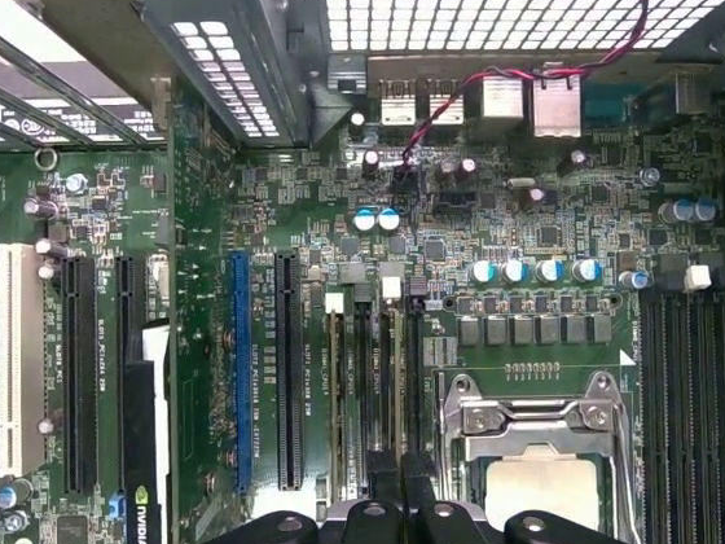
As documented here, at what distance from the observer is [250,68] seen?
13.3 centimetres

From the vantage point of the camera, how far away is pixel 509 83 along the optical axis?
0.178 meters

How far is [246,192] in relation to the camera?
204 millimetres

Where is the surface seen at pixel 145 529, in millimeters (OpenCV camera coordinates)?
(-56, 67, 131)

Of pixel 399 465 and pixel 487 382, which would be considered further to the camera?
pixel 487 382

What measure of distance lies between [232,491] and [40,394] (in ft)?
0.278

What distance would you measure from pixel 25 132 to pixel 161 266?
0.066 m

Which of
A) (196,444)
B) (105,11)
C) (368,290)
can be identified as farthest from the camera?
(368,290)

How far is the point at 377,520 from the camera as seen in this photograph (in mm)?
111

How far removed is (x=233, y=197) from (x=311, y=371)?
0.075 metres

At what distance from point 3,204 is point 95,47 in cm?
11.9

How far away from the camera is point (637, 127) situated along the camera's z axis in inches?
8.10

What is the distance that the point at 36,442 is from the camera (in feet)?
0.632

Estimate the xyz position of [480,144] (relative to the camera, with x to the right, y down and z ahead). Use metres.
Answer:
(0.047, -0.051, 0.205)

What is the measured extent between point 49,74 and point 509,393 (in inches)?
7.32

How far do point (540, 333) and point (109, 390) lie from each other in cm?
17.0

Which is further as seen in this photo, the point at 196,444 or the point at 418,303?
the point at 418,303

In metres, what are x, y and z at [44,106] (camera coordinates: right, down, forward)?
(-0.100, -0.052, 0.161)

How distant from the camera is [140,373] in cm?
13.3

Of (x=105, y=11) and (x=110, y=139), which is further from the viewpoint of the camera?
(x=110, y=139)

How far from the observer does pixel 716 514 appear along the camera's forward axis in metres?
0.198

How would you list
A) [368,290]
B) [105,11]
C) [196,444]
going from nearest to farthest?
[105,11], [196,444], [368,290]

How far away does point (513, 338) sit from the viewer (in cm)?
20.0
